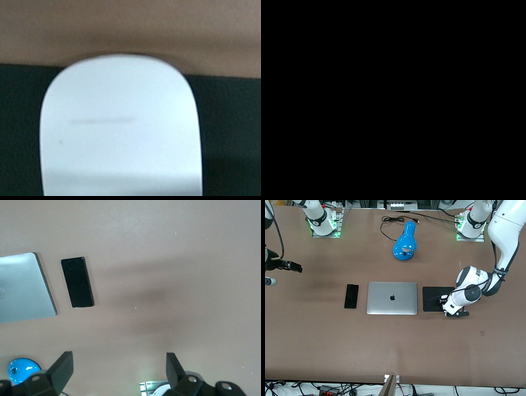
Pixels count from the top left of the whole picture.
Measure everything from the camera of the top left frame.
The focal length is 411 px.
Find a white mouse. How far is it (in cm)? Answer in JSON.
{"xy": [123, 171], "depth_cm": 15.4}
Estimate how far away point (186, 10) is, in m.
0.15
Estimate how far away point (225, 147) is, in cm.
17.1
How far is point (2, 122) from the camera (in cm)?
16.3
